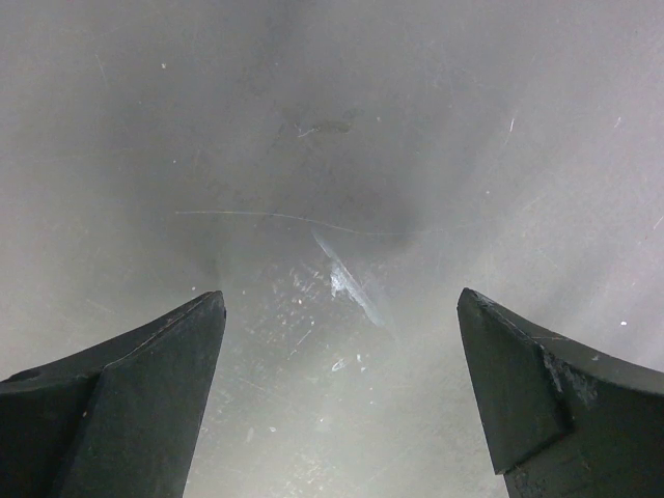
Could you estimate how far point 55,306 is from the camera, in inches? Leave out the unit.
5.7
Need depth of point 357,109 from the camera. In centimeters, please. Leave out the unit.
14.5
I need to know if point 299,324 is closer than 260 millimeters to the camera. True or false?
true
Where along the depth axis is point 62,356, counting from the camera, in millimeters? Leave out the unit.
152
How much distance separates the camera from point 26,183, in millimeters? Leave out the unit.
128
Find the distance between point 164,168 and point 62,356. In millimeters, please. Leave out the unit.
83
